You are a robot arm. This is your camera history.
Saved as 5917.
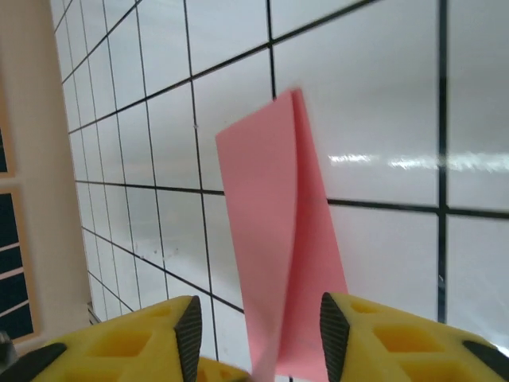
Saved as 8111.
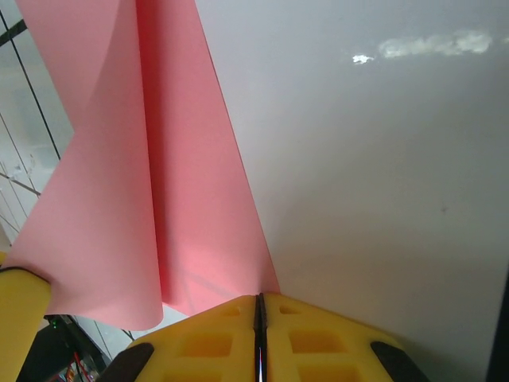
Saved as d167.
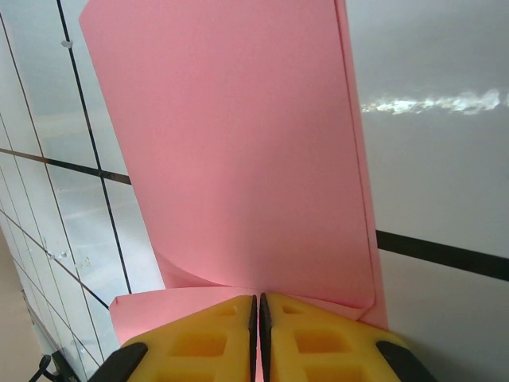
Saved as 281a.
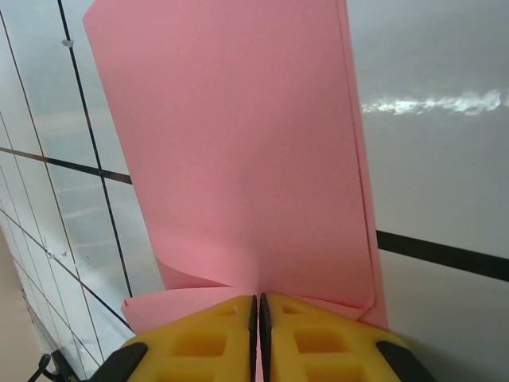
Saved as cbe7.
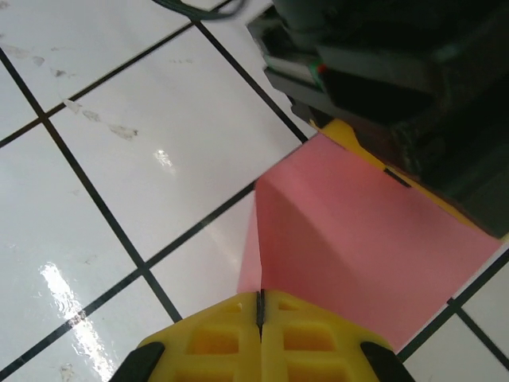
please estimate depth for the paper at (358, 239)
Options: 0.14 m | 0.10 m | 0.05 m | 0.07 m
0.14 m
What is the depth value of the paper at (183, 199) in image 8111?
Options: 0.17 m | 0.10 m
0.10 m
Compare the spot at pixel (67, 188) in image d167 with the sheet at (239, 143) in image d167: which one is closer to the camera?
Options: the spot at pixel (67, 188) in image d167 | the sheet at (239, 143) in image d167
the sheet at (239, 143) in image d167
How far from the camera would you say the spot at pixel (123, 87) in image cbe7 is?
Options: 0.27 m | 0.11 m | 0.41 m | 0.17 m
0.17 m
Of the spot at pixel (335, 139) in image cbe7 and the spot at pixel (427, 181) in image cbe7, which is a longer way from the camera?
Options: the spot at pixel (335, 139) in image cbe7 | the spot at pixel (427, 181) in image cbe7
the spot at pixel (335, 139) in image cbe7
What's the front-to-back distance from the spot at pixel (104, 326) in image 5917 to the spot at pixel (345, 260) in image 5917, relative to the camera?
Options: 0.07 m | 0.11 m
0.11 m
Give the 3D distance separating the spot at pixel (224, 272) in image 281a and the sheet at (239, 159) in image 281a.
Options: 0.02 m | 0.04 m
0.04 m
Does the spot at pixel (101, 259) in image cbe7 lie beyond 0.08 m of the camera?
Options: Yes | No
Yes
